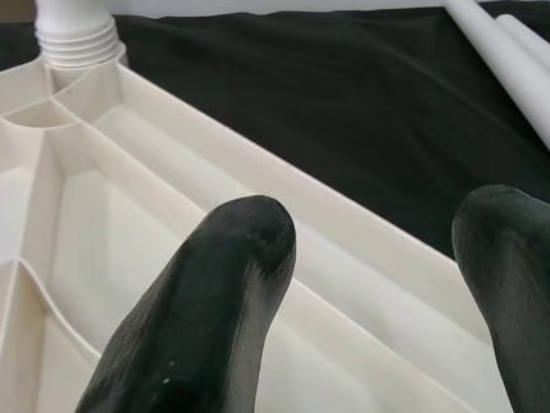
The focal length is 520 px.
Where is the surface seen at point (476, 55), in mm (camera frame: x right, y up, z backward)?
(191, 144, -468)

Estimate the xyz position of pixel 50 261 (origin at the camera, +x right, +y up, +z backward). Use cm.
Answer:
(-9.9, -2.4, -24.2)

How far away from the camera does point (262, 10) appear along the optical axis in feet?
1.87

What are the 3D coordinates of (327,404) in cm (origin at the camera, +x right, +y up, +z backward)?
(1.9, -7.0, -18.7)

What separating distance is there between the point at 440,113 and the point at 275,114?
4.79 inches

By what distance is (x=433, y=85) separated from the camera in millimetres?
408

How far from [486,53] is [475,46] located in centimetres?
3.5

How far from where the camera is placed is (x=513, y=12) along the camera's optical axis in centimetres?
54.9

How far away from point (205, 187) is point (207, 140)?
0.03 m

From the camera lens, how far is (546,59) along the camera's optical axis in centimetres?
39.8

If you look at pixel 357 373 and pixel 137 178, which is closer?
pixel 357 373

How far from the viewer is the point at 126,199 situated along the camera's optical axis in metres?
0.28

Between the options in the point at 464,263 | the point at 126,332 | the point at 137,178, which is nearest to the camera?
the point at 126,332

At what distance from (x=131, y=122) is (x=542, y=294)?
0.32 meters

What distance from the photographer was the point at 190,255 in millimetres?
75

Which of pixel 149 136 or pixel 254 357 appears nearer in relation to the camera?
pixel 254 357

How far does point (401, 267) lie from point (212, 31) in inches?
14.41

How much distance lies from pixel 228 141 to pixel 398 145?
114 mm

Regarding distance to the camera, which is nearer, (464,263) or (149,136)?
(464,263)

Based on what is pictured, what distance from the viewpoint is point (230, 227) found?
0.08 meters

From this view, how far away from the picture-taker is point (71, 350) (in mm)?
205

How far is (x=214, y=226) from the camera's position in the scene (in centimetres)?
8.3

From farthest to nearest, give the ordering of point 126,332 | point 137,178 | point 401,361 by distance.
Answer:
point 137,178
point 401,361
point 126,332
